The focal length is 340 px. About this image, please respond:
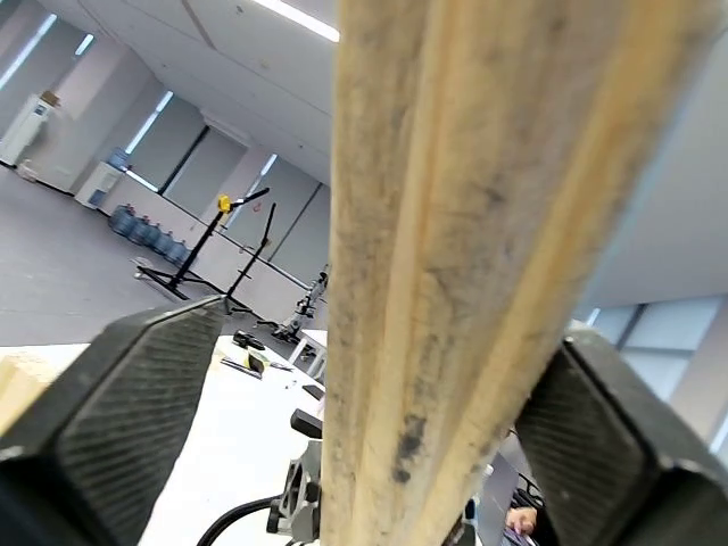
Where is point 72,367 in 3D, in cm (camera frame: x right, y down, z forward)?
(-4.9, 1.3, 5.7)

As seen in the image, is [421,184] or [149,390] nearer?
[421,184]

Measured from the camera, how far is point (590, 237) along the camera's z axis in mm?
48

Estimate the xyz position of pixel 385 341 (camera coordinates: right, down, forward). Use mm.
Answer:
(4, 9, 61)

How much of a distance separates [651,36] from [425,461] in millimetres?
77

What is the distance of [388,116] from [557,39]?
0.02 meters

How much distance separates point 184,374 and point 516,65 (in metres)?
0.08

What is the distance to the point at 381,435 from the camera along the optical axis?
0.07 meters

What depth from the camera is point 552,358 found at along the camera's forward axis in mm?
65

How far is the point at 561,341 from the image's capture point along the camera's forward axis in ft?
0.21

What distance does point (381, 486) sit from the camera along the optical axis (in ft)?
0.27

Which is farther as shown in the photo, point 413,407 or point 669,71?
point 413,407

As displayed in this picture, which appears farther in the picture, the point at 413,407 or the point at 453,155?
the point at 413,407

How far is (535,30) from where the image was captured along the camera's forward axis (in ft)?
0.12

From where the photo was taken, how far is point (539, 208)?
0.05 m

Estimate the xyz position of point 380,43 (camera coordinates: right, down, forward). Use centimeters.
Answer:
(0.2, -2.8, 3.9)

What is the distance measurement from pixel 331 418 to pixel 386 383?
0.02m

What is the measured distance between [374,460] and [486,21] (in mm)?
80

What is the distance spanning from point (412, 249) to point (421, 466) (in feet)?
0.17

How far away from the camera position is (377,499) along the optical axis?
0.276ft

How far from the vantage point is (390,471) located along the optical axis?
78 mm
